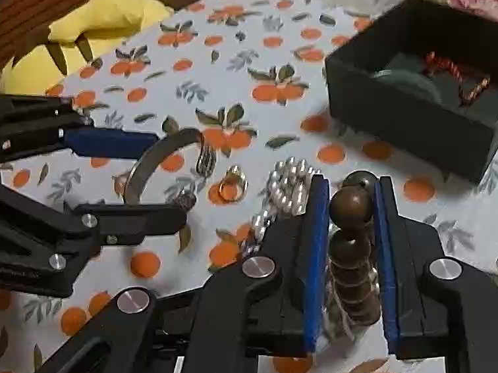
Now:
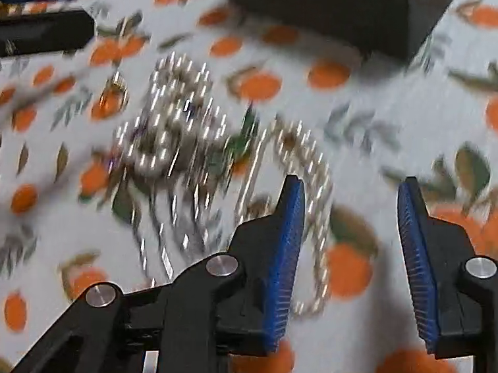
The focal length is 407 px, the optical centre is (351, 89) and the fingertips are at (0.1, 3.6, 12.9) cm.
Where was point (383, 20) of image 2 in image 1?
[465, 154]
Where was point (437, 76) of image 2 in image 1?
[497, 195]
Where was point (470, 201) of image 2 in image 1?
out of view
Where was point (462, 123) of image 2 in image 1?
out of view
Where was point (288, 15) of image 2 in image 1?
[383, 135]
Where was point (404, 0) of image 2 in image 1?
[487, 144]
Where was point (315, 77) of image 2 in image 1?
[409, 190]
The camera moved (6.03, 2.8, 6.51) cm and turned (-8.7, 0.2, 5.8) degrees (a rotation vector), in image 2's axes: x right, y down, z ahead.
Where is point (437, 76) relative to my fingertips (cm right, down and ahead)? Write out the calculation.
In image 1: (497, 195)
Lens distortion: too large to triangulate
Depth ~ 19.7 cm
Right of the camera = (x - centre x) * depth / focal length = (437 - 351) * 19.7 / 407 = 4.2 cm
Down from the camera = (y - centre y) * depth / focal length = (76 - 89) * 19.7 / 407 = -0.6 cm
From the fingertips = (right, down, depth) - fingertips = (4.2, -0.6, 19.7) - (0.1, 3.6, 12.9) = (4.1, -4.2, 6.8) cm
Between the fingers? no
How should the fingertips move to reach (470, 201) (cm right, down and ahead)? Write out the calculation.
In image 1: out of view, so can't triangulate
Depth ~ 15.1 cm
Right of the camera ~ 4.7 cm
Down from the camera ~ 4.4 cm
From the fingertips = (right, down, depth) - fingertips = (4.7, 4.4, 15.1) - (0.1, 3.6, 12.9) = (4.6, 0.8, 2.2) cm
Between the fingers? no
